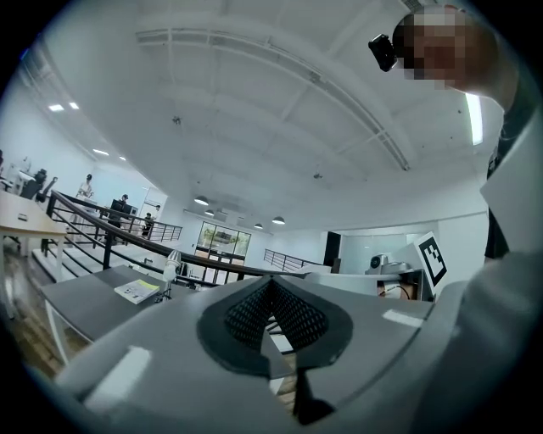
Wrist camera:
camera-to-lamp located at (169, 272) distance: 0.39 metres
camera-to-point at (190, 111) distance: 2.19 metres
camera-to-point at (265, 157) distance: 3.57 metres
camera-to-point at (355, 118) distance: 1.57 metres
